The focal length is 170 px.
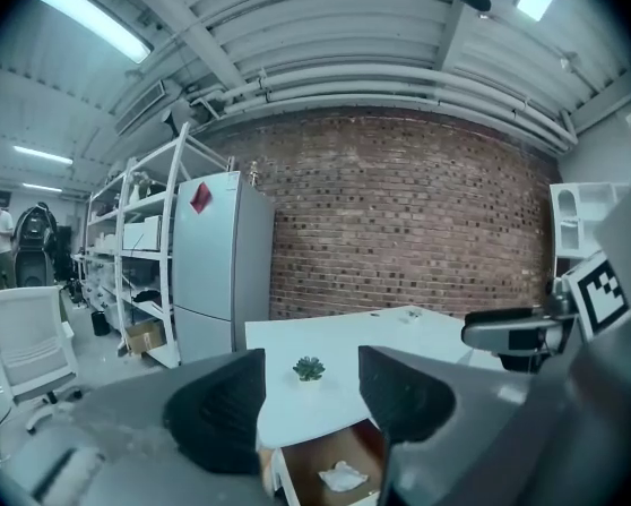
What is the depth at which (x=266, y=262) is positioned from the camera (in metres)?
1.228

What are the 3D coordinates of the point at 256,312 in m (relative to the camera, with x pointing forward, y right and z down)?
(1.101, -0.411, 0.417)

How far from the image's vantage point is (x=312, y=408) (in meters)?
0.286

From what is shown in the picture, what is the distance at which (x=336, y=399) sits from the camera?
31.7 centimetres

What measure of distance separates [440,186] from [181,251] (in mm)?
1887

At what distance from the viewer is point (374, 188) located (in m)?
1.238

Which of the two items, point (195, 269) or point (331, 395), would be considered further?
point (195, 269)

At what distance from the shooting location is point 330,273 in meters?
1.294

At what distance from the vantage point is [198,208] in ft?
2.775

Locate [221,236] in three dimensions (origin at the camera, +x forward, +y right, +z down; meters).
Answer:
(0.825, -0.497, -0.093)

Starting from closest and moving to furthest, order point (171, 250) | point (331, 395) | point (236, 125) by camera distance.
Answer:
point (331, 395), point (171, 250), point (236, 125)

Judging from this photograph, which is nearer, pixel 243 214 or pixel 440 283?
pixel 243 214

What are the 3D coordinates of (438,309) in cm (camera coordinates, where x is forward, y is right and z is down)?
(112.6, 95.2, 42.8)

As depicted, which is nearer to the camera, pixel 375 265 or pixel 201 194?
pixel 201 194

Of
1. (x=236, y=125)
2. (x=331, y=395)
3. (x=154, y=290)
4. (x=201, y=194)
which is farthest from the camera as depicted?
(x=236, y=125)

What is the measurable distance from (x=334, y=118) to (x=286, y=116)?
0.466 metres

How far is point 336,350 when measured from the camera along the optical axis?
1.781 feet

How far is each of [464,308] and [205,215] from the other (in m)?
1.931

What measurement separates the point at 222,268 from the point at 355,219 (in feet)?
3.178

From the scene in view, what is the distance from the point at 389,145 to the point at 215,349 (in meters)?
1.916

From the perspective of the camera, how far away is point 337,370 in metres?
0.427

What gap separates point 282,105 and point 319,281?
1662mm

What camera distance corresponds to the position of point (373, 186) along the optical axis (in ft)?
4.069
